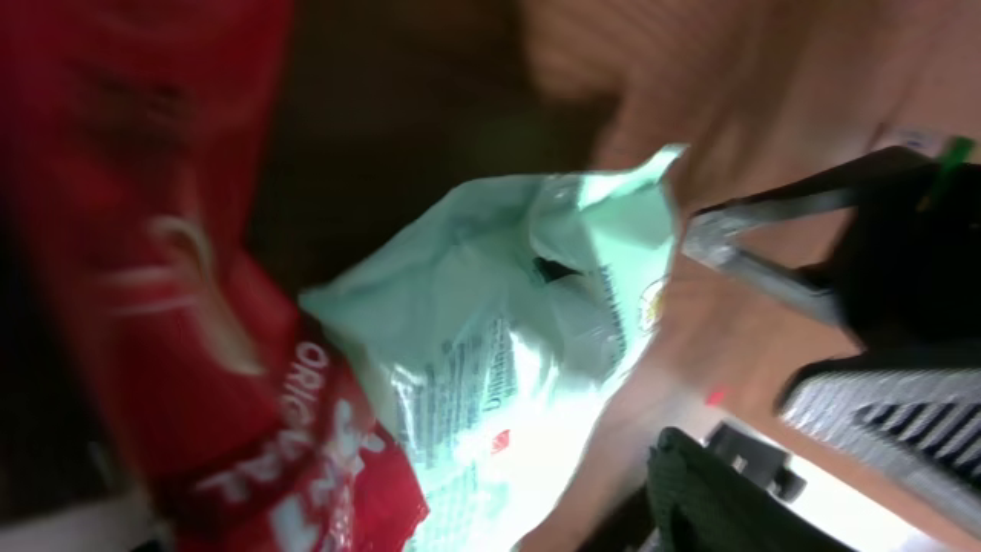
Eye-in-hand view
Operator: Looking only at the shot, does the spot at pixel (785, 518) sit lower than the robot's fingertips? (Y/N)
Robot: Y.
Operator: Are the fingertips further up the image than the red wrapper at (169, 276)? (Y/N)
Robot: N.
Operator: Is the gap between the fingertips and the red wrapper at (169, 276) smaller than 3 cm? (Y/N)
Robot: N.
